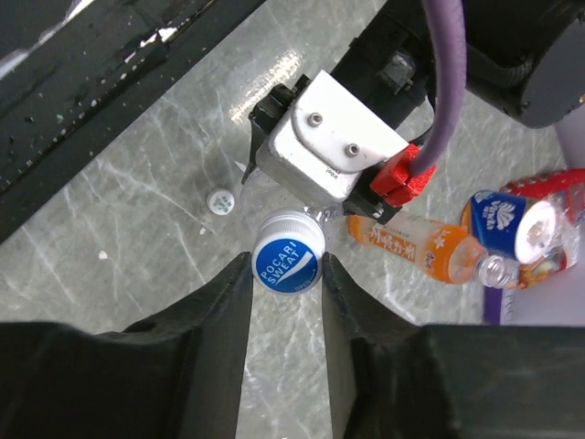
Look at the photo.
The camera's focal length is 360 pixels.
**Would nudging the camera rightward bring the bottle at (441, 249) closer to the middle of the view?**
Yes

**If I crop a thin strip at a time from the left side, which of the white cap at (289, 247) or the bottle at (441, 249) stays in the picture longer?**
The bottle

